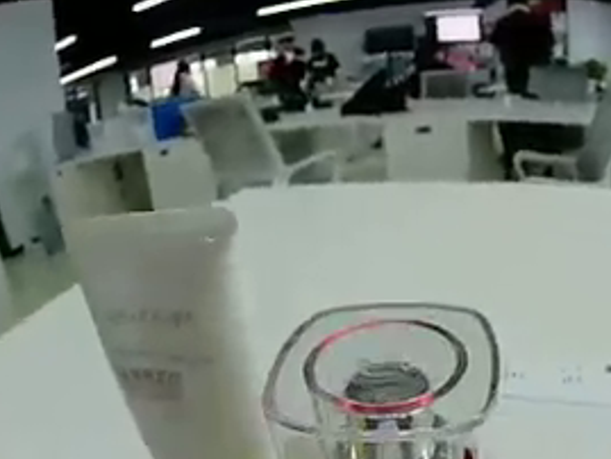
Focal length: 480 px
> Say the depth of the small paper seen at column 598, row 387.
roughly 27.7 cm
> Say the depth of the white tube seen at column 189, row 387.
roughly 11.9 cm
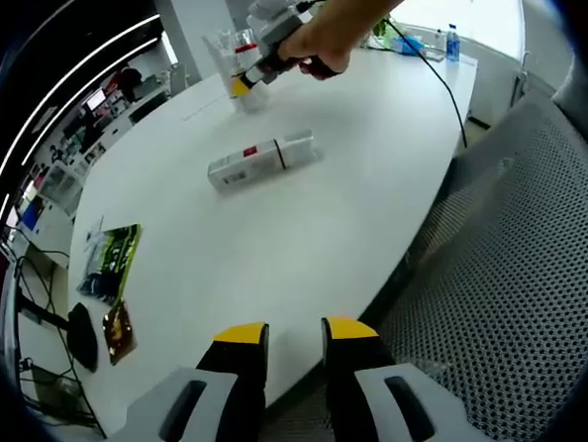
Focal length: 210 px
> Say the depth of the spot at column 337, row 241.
roughly 16.1 cm
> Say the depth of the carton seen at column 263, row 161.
roughly 21.0 cm
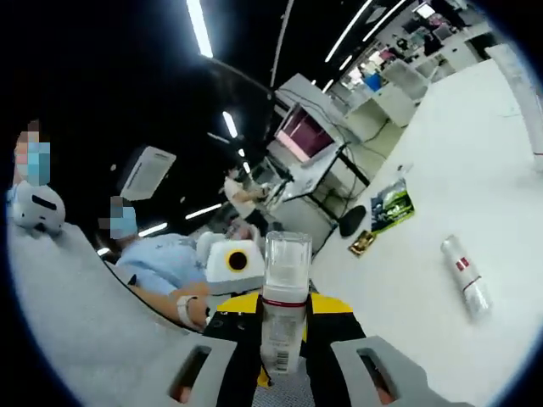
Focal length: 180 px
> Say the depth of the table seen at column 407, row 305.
roughly 17.8 cm
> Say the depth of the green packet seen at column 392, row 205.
roughly 35.3 cm
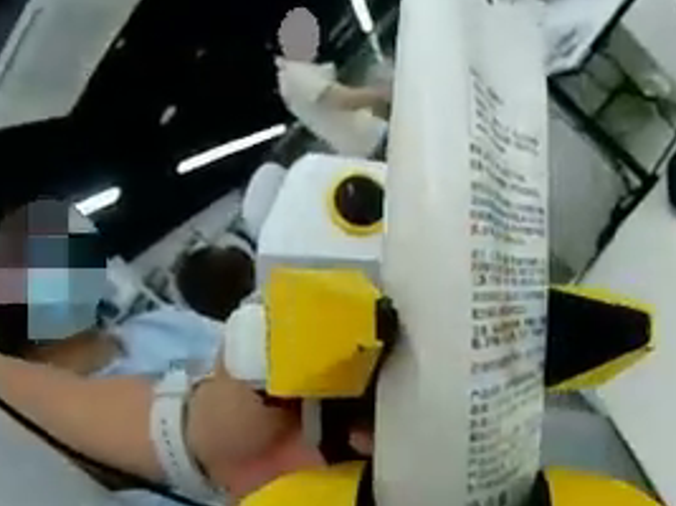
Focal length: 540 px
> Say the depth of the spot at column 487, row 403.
roughly 9.3 cm
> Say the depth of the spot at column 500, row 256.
roughly 9.7 cm
